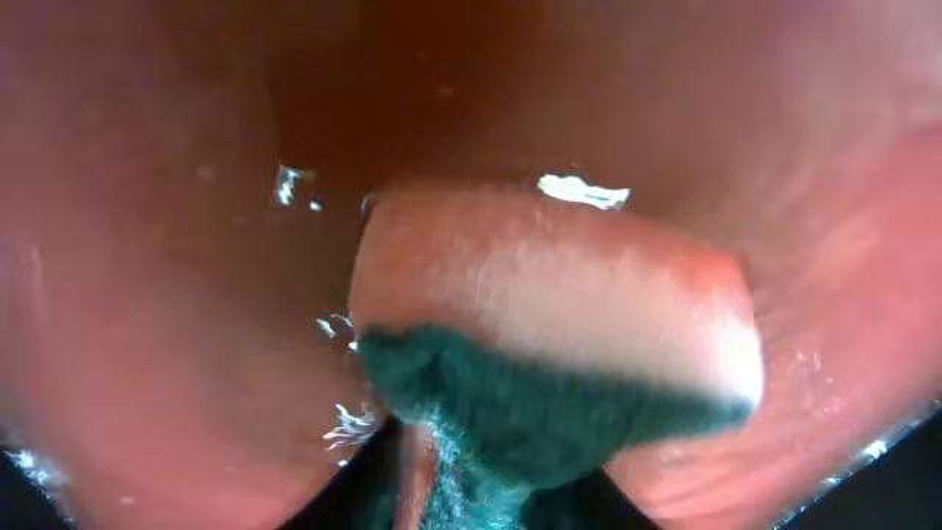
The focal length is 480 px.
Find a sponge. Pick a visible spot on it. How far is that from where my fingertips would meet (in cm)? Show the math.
Where the fingertips would meet: at (469, 435), depth ≈ 9.5 cm
Sponge: at (560, 339), depth ≈ 6.8 cm
Ahead = object depth − fingertip depth = 6.8 − 9.5 = -2.7 cm
Right of the fingertips ≈ 1.3 cm
Down from the fingertips ≈ -2.3 cm
Straight-line distance = √(ahead² + right² + down²) = √((-2.7)² + 1.3² + (-2.3)²) = 3.8 cm
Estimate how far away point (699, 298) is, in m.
0.07
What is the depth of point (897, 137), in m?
0.06
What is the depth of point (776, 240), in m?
0.07
